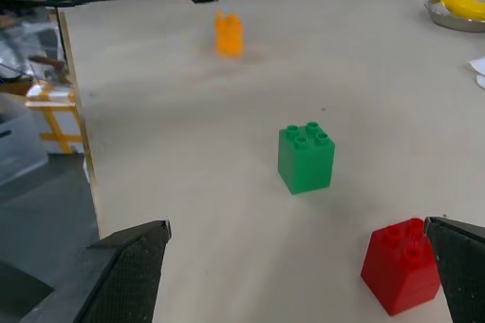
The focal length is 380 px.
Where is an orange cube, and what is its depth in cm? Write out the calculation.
Position in the image: (228, 33)
Edge pixels: (214, 33), (243, 33)
Apparent size = 243 − 214 = 29 px
Actual size ≈ 3.6 cm
Distance from the camera = focal length × actual size / apparent size = 380 × 3.6 / 29 = 47.2 cm
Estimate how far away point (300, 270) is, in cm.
22.4
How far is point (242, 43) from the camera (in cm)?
51.4
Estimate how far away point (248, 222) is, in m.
0.25
